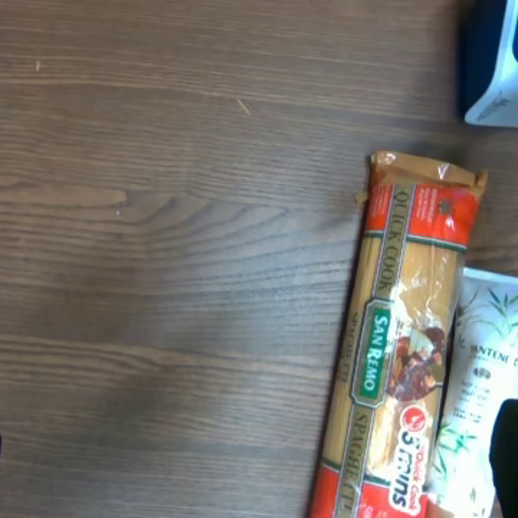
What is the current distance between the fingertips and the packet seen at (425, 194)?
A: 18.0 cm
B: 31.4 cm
B
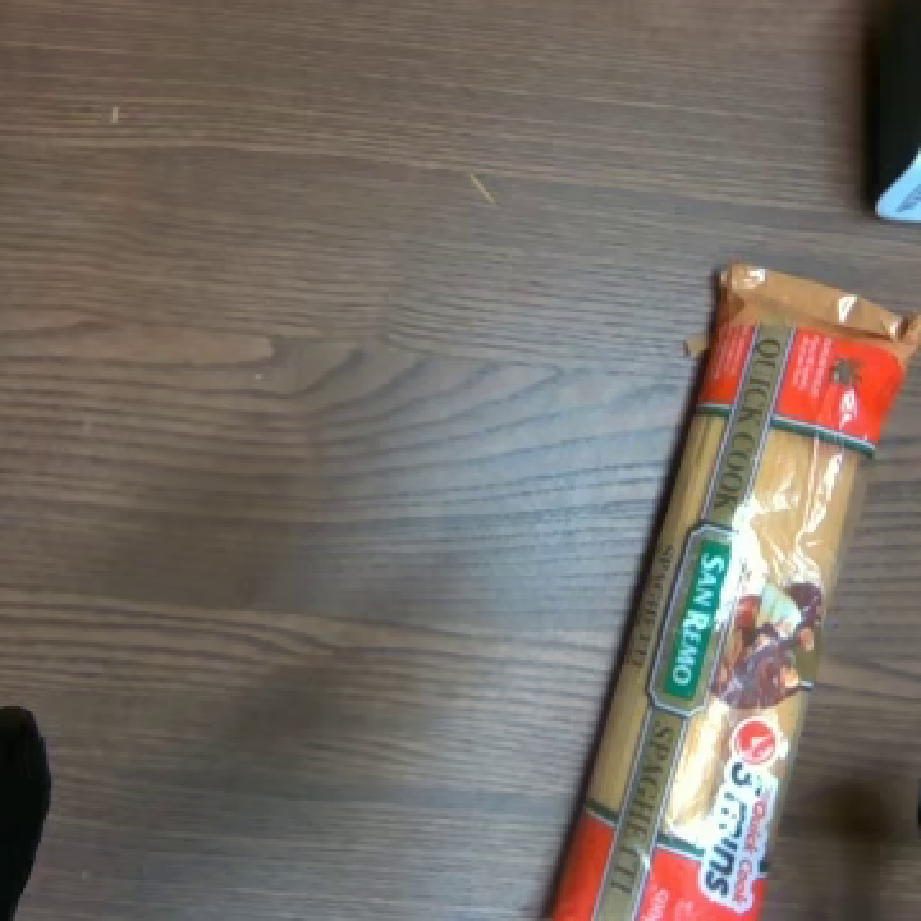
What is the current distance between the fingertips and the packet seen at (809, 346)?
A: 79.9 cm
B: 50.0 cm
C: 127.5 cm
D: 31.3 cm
D
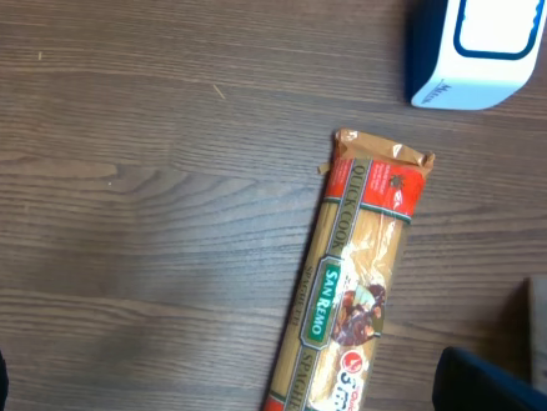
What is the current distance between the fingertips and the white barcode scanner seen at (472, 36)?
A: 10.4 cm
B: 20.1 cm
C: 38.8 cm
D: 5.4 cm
C
